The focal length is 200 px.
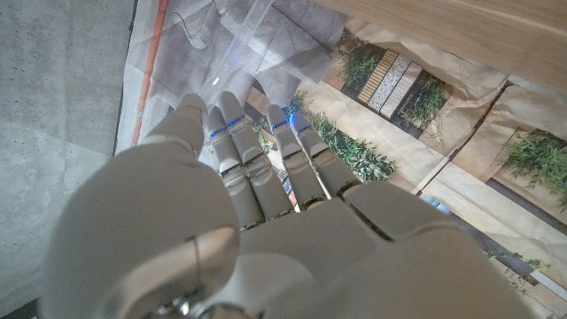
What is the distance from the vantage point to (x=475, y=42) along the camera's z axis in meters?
0.352

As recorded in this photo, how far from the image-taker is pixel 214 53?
642 mm

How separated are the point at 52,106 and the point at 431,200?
1.225 meters

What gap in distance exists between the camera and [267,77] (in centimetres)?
61.0

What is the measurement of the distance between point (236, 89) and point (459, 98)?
1.901 feet

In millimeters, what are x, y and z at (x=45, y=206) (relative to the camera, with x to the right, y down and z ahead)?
(-997, 168, 849)

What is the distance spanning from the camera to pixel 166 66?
734 mm

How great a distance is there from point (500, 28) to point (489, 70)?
15.5 cm

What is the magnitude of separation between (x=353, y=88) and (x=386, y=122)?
110 millimetres

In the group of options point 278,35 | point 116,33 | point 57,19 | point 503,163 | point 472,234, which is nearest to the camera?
point 503,163

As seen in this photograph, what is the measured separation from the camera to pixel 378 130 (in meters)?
0.482

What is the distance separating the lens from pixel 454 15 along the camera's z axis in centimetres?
31.3

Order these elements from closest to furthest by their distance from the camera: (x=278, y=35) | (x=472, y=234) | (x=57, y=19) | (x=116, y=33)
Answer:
(x=472, y=234)
(x=278, y=35)
(x=57, y=19)
(x=116, y=33)

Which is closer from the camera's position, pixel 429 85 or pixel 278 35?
pixel 429 85

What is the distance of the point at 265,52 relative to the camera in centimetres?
59.7

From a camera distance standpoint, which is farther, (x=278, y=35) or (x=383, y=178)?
(x=278, y=35)

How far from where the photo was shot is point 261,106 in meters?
0.611

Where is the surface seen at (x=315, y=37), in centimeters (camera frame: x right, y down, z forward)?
(9.8, -31.0, 52.9)

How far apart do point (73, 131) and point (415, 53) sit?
1.198 metres

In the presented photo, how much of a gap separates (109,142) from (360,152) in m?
1.106

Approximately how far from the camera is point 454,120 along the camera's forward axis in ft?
1.395

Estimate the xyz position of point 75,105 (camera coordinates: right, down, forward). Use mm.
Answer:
(-786, -210, 768)

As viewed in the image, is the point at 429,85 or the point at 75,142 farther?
the point at 75,142
